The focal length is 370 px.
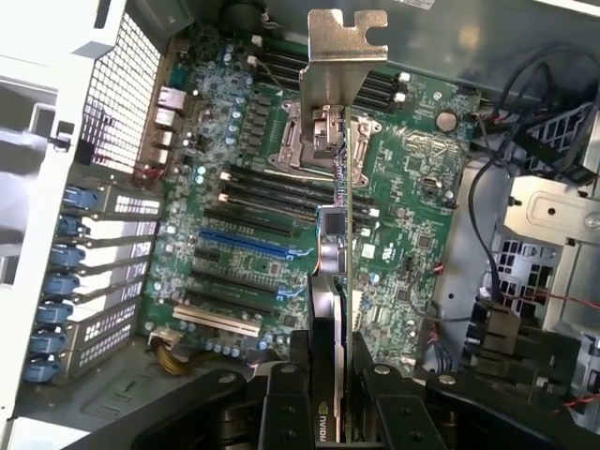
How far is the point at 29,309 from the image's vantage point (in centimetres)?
22.1

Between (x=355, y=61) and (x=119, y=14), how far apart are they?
0.191 metres

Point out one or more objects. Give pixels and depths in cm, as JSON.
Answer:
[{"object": "board", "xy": [235, 187], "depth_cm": 36.2}, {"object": "silver bracket", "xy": [342, 56], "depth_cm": 12.4}, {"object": "card", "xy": [342, 235], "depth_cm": 14.7}]

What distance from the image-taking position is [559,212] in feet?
0.960

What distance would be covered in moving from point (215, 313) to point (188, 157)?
0.512ft

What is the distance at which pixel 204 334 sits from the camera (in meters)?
0.367

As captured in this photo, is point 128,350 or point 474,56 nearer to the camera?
point 474,56

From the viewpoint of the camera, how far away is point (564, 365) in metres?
0.290

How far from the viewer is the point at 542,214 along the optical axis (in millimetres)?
293

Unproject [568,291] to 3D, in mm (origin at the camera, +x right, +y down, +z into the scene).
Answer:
(215, 50, 295)

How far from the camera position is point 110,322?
0.313 meters

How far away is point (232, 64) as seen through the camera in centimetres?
36.8

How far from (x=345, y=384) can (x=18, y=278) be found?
0.208 m

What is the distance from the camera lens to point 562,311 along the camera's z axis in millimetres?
294

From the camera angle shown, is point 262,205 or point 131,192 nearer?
point 131,192

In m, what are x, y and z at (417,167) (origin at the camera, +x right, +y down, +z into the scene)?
(0.117, -0.062, 0.371)

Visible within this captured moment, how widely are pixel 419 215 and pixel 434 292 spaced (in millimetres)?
84

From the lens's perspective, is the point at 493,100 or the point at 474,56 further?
the point at 493,100
